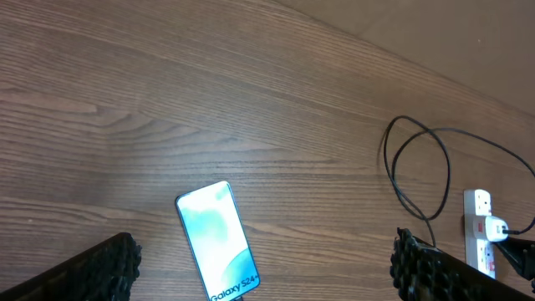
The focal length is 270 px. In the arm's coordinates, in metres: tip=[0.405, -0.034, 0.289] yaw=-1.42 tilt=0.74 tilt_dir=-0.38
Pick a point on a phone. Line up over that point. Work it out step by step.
Phone: pixel (206, 207)
Where the gripper would land: (174, 208)
Gap right in the image ≈ 0.042 m
Gap up in the image ≈ 0.002 m
Image right, in the arm's axes = (cos(yaw), sin(yaw)) = (cos(-1.42), sin(-1.42)) = (0.150, -0.989)
Image up, in the arm's axes = (-sin(yaw), cos(yaw)) = (0.989, 0.150)
Move = gap right · image right + gap up · image up = 0.042 · (0.150, -0.989) + 0.002 · (0.989, 0.150) = (0.008, -0.041) m
New position = tip + move = (0.405, -0.034) + (0.008, -0.041) = (0.413, -0.075) m
Distance to move = √(0.008² + (-0.041)²) = 0.042 m
Lined up to begin with (within 0.02 m)? 0.042 ≥ 0.02, so no
